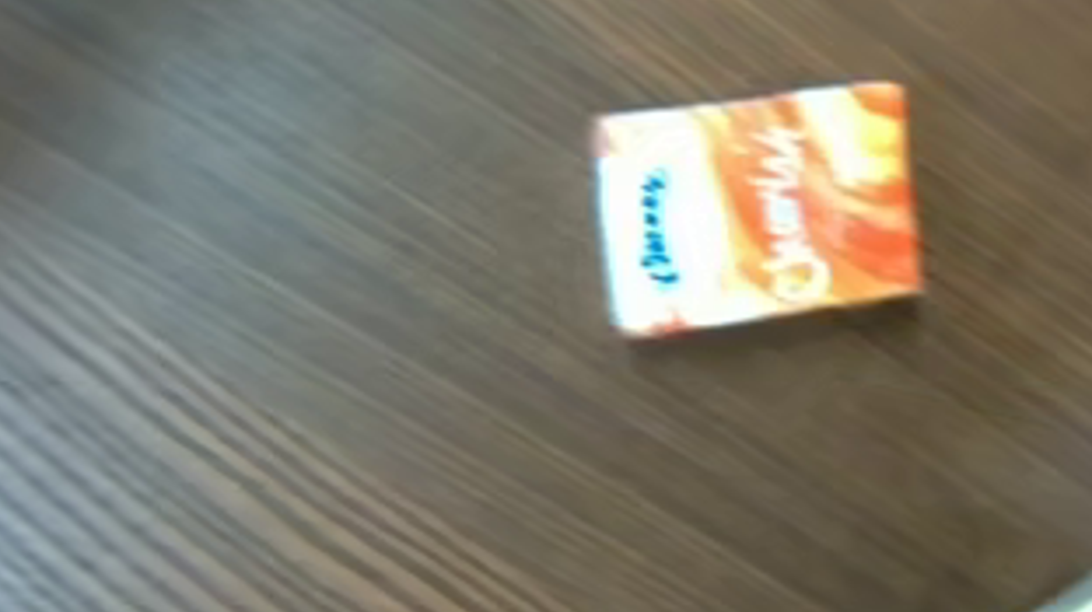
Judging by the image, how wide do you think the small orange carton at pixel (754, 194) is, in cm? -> 5.0 centimeters
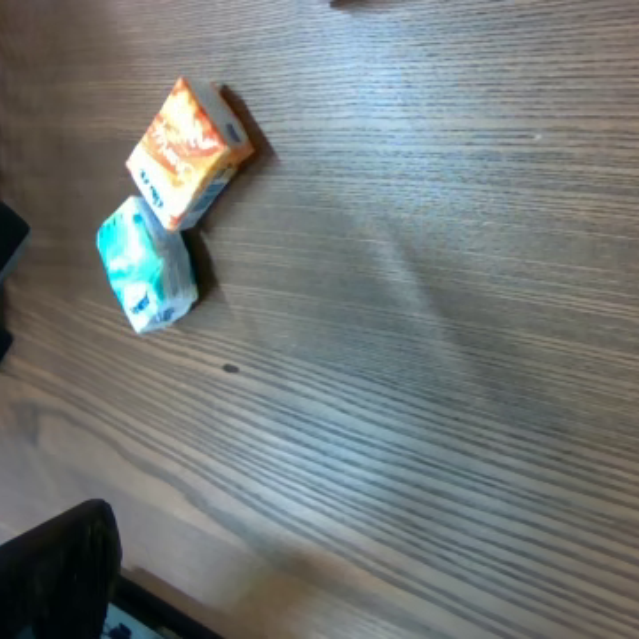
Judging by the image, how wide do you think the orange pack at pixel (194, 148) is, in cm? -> 7.3 centimeters
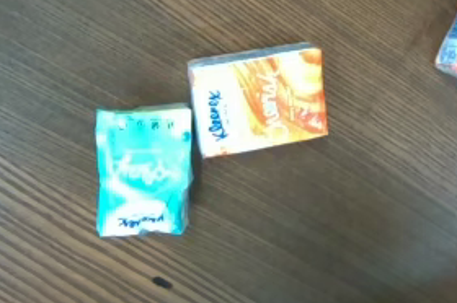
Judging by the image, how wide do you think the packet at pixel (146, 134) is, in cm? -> 4.9 centimeters
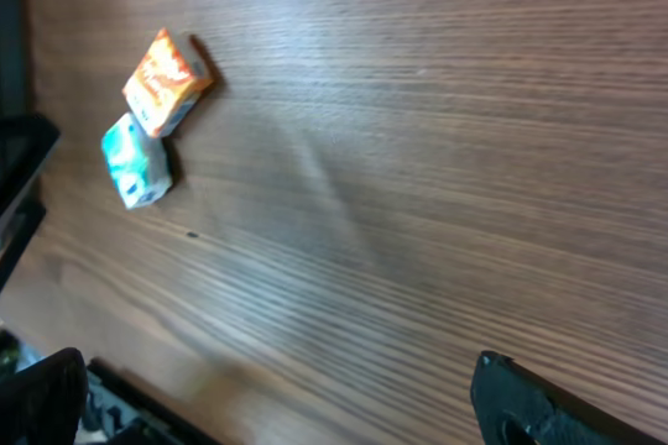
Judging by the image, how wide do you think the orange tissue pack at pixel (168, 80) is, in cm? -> 5.2 centimeters
